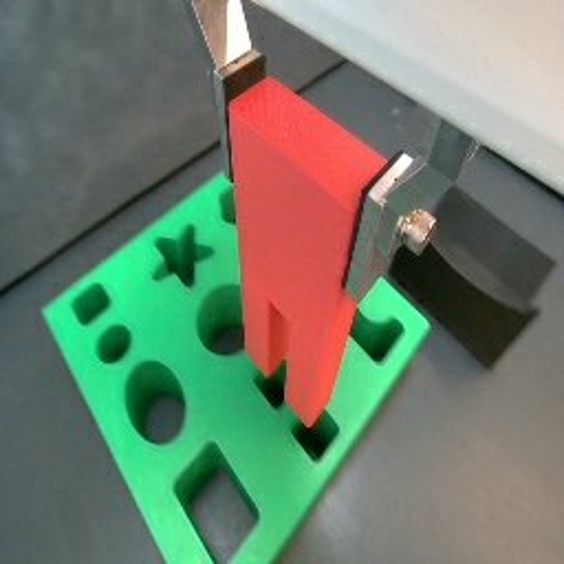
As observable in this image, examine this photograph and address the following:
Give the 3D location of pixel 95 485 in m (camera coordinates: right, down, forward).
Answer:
(-0.143, 0.121, 0.273)

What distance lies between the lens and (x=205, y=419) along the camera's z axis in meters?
0.25

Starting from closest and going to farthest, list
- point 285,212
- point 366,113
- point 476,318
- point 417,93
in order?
1. point 417,93
2. point 285,212
3. point 476,318
4. point 366,113

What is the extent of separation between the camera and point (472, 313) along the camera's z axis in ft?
1.02

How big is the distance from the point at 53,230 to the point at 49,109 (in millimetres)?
94

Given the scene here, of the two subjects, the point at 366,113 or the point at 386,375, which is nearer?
the point at 386,375

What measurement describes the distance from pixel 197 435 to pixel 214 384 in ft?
0.10

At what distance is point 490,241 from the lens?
365 millimetres

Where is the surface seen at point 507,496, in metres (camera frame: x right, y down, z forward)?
(0.185, 0.127, 0.272)

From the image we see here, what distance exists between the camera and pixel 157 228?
33.1 cm

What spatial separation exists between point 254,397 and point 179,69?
323mm

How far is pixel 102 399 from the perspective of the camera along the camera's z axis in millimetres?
253

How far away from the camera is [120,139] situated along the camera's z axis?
394mm

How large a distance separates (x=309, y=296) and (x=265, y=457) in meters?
0.12

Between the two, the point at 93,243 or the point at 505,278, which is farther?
the point at 93,243

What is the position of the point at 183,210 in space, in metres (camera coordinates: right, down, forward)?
(-0.091, -0.055, 0.342)

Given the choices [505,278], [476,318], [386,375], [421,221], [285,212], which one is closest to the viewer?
[421,221]

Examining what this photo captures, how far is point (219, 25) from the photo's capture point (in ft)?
0.41

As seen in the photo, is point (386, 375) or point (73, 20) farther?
point (73, 20)

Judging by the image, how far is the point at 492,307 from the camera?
29.2 cm

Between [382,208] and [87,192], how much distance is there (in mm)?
376

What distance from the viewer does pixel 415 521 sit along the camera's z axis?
10.40 inches

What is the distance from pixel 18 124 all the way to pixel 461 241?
469 mm
